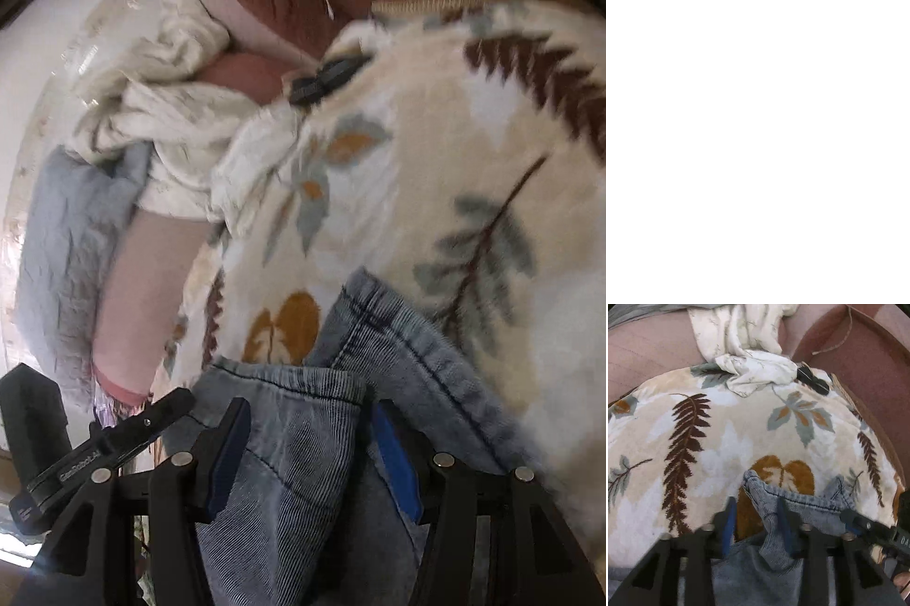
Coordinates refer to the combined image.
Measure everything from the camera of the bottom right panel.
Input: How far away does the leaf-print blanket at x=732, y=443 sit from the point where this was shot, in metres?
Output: Approx. 0.193 m.
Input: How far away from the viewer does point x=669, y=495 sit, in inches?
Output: Approx. 5.4 in.
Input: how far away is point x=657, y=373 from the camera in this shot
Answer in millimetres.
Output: Approx. 200 mm.
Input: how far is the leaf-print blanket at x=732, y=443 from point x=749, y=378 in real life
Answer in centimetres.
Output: Approx. 13.7 cm.
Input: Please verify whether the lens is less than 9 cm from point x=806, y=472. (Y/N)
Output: N.
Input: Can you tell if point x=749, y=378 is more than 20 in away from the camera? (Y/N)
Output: N.
